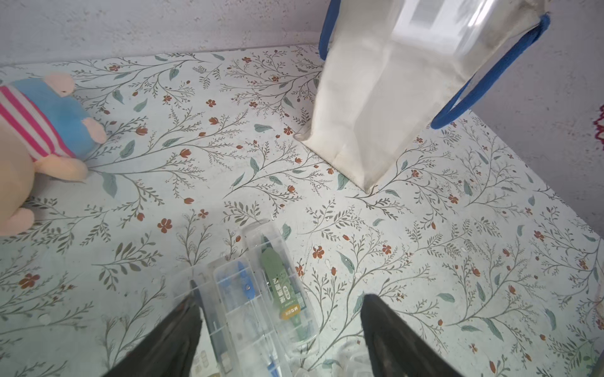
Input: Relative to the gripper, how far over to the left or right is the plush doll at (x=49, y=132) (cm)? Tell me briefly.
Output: 25.1 centimetres to the left, more or less.
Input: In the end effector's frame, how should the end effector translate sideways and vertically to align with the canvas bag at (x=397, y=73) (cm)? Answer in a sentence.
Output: Shift 11.8 centimetres to the right and 8.6 centimetres up.
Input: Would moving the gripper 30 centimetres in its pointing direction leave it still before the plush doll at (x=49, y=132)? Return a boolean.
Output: false
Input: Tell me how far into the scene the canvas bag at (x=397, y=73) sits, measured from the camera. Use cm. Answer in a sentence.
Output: That's 22.6 centimetres.
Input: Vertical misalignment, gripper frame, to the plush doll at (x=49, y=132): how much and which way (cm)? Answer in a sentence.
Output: Move 3.5 centimetres up.
